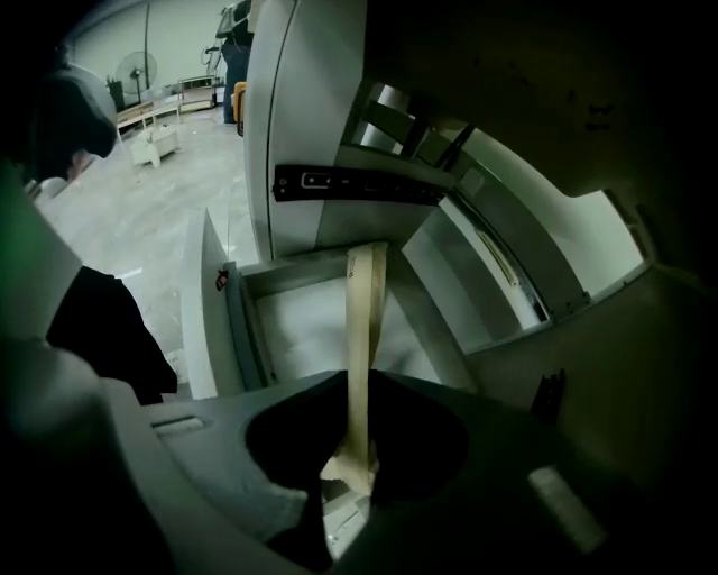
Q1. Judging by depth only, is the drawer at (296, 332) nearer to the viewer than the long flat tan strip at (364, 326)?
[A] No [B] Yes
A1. [A] No

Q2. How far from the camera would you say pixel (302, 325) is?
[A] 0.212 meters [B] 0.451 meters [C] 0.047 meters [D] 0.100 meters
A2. [A] 0.212 meters

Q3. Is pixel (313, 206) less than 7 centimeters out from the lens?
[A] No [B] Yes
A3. [A] No

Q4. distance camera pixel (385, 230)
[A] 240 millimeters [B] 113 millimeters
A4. [A] 240 millimeters

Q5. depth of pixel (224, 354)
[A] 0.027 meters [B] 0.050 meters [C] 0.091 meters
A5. [C] 0.091 meters

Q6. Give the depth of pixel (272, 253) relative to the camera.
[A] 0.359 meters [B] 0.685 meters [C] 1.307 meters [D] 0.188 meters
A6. [D] 0.188 meters

